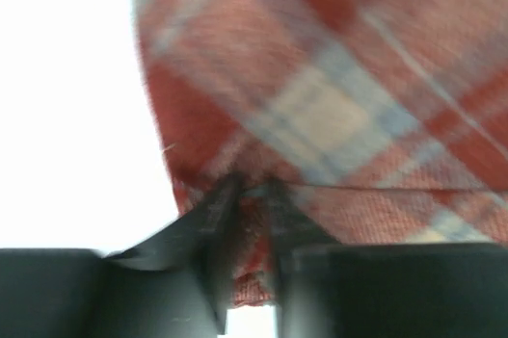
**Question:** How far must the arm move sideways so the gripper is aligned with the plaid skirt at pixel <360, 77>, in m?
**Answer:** right 0.036 m

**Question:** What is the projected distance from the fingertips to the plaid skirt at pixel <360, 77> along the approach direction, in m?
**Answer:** 0.011 m

